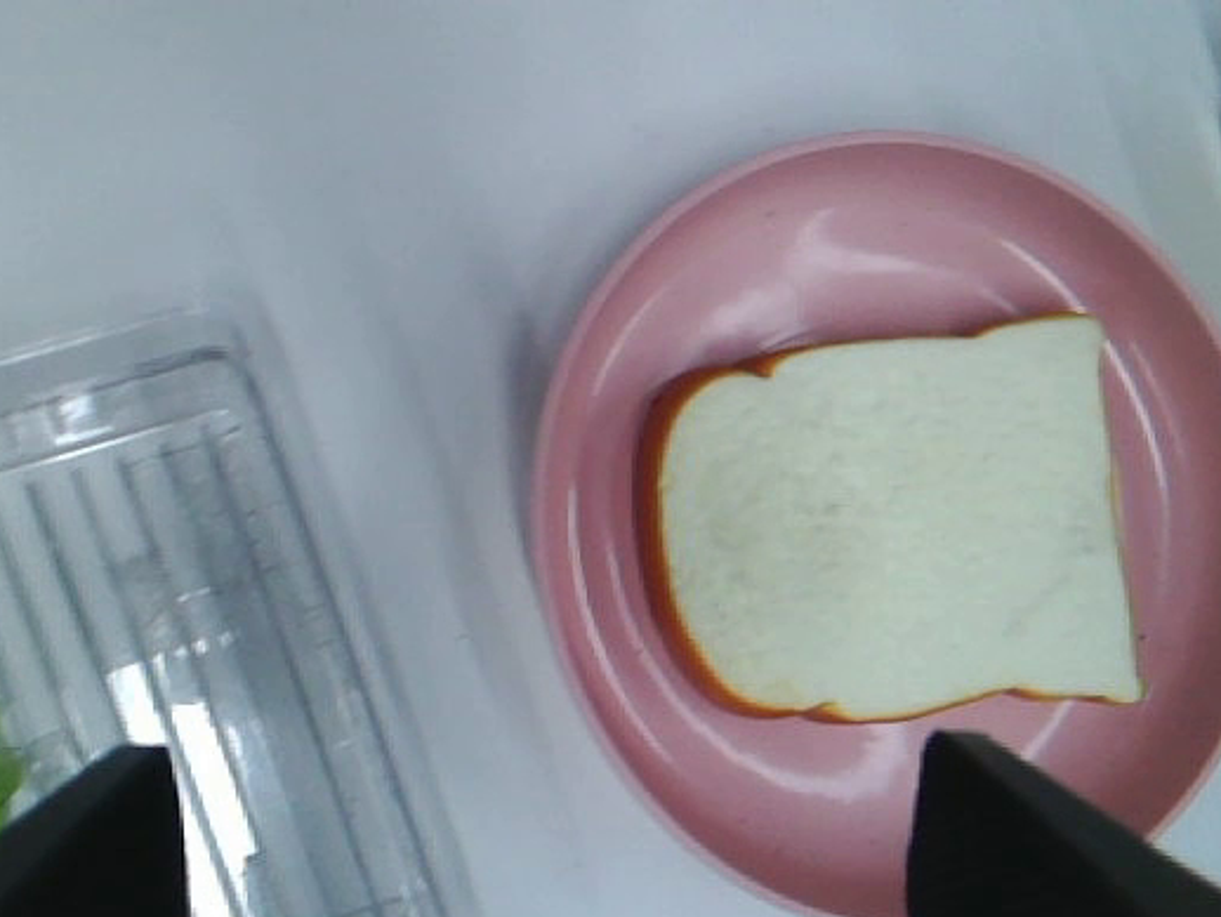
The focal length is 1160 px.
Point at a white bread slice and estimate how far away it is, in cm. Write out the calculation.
Pixel: (882, 536)
Opposite edges: (645, 558), (1113, 506)
Apparent span = sqrt((1113 - 645)^2 + (558 - 506)^2) = 471 px
Physical span ≈ 13.2 cm
Depth = focal length * physical span / apparent span = 1160 * 13.2 / 471 = 32.5 cm
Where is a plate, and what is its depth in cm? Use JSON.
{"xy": [861, 234], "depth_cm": 32.8}
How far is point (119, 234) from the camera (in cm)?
29.9
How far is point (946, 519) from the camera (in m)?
0.31
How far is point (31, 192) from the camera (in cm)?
29.5
